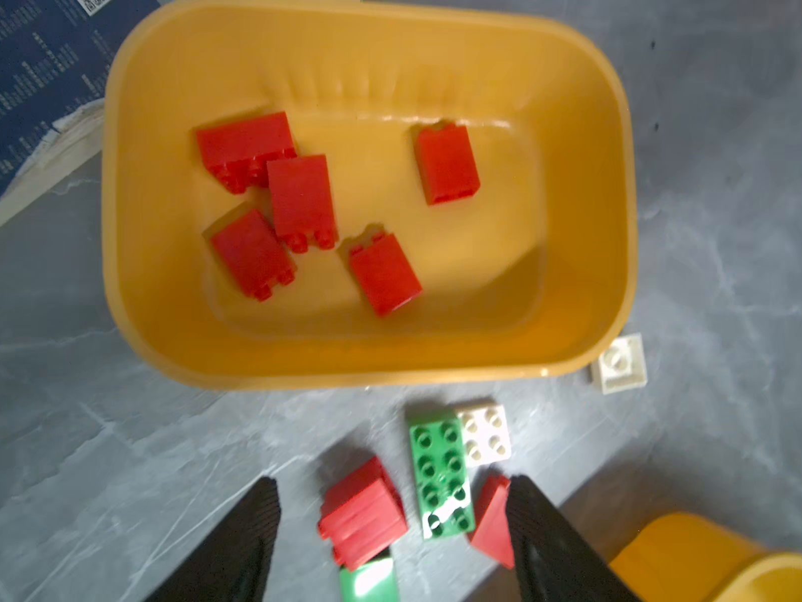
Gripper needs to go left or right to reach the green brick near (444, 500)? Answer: right
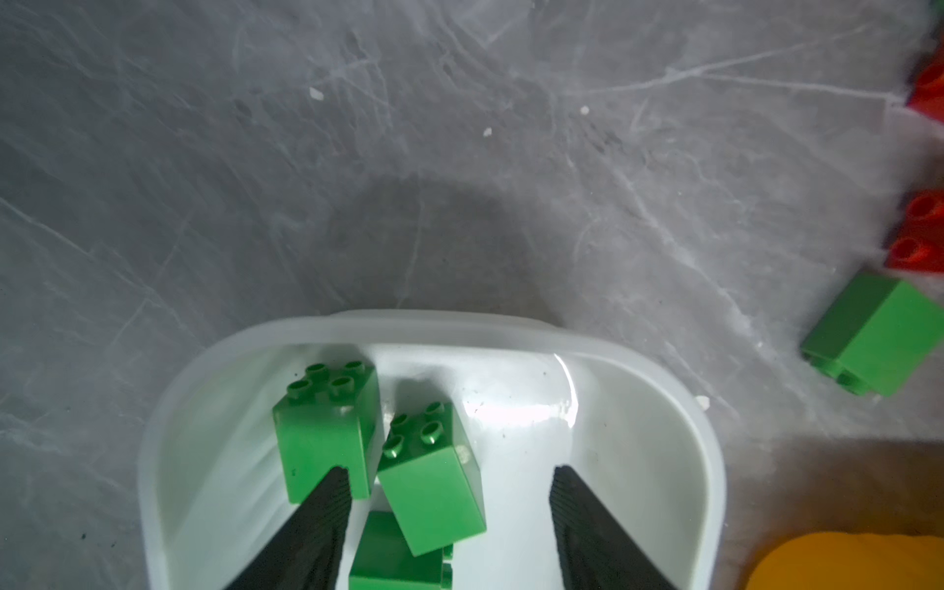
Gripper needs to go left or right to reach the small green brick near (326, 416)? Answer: left
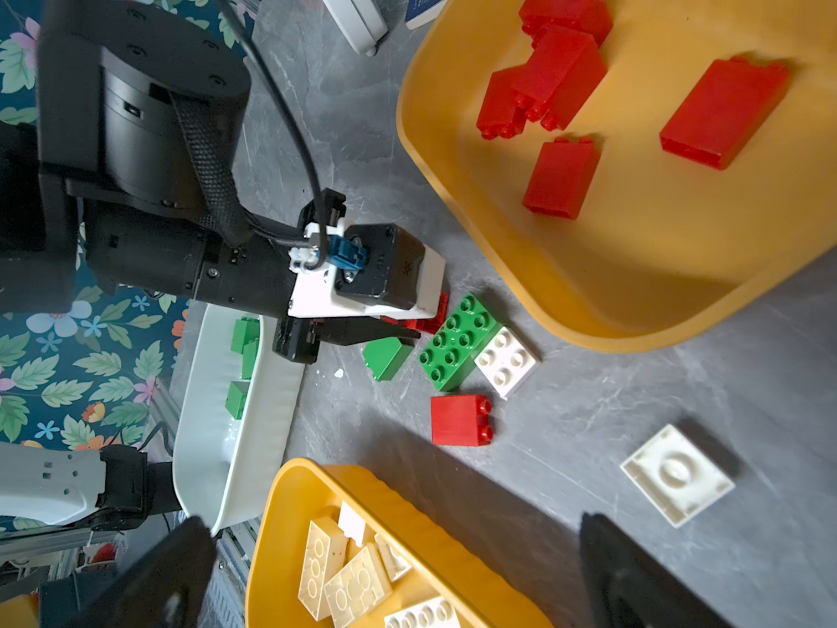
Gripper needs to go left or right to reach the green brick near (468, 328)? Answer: right
